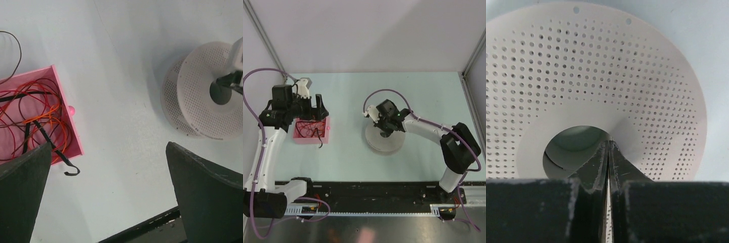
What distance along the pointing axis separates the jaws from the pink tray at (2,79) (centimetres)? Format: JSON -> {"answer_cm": 15.1}
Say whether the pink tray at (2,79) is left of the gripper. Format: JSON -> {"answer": true}
